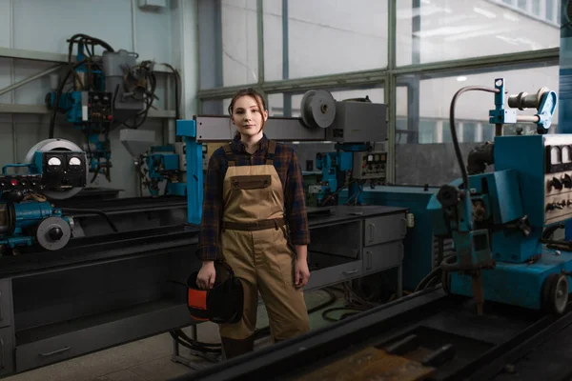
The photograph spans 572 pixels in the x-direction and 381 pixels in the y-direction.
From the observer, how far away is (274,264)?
1.83 metres

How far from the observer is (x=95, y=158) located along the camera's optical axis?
5.34 meters

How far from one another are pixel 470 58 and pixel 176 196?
2.68 m

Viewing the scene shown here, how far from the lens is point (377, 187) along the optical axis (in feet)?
13.1

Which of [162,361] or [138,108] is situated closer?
[162,361]

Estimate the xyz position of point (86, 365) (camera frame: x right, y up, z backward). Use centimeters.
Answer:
(-109, -95, -287)

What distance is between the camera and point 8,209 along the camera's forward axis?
2.01m

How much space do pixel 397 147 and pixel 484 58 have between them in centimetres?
98

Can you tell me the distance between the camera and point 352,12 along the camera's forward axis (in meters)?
4.75

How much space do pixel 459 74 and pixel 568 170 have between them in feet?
8.52

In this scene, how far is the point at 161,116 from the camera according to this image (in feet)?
19.9

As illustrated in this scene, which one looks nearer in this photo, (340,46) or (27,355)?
(27,355)

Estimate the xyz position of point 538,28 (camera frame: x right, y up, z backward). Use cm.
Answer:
(170, 110, -356)

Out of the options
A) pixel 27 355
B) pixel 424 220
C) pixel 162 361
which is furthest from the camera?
pixel 424 220

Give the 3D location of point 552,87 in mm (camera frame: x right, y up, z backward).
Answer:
(1790, 695, -3537)

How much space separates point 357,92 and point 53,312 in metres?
3.25

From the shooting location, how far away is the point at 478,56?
3850 mm

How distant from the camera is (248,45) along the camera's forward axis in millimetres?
5855

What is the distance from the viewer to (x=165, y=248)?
2328 millimetres

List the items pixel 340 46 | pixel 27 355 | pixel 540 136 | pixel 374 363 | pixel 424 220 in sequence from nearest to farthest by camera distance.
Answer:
pixel 374 363 < pixel 540 136 < pixel 27 355 < pixel 424 220 < pixel 340 46

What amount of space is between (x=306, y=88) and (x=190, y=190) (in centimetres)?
261

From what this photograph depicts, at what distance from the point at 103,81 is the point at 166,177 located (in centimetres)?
146

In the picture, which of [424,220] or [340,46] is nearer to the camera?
[424,220]
